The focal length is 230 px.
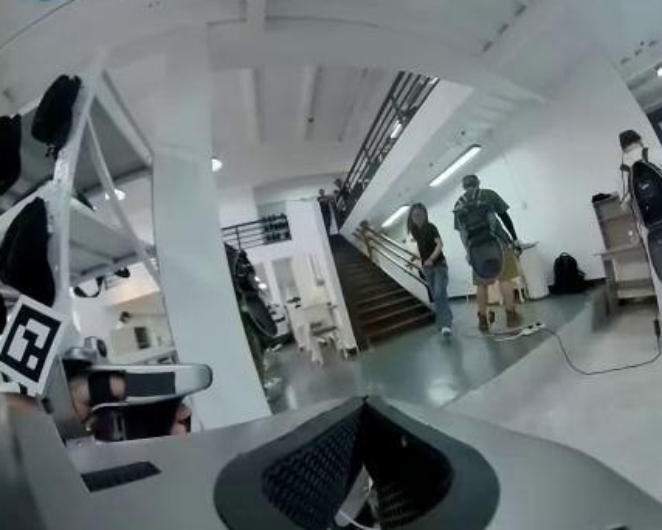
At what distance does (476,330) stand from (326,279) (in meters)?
1.94

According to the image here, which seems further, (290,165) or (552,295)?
(290,165)

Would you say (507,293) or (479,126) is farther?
(479,126)

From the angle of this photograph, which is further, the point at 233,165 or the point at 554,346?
the point at 233,165

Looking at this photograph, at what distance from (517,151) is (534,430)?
3.52m

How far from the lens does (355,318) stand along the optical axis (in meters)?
2.88

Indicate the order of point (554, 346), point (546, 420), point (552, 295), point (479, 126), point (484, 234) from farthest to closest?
point (479, 126), point (552, 295), point (484, 234), point (554, 346), point (546, 420)

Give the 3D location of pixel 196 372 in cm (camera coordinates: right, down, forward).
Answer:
(-10.8, 8.2, 16.3)

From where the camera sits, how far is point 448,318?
2.42 m

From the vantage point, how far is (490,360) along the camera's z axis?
1.33 m

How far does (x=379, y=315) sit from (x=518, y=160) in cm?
314.5

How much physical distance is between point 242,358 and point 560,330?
219.5 centimetres

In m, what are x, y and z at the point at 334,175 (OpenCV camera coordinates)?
(0.067, -3.096, 7.940)

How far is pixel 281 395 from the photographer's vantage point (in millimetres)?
1985

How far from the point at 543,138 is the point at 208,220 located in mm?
3763

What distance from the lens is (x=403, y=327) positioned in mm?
3108

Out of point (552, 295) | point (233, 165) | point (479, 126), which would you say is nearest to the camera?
point (552, 295)

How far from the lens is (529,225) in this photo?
2.65 meters

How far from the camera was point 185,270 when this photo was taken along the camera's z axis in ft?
2.68

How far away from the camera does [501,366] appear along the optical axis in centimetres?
118.5

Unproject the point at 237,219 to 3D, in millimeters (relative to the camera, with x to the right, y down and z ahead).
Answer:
(-2903, -1439, 7158)

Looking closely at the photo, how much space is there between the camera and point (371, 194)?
184.43 inches

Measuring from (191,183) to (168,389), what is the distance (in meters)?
0.97
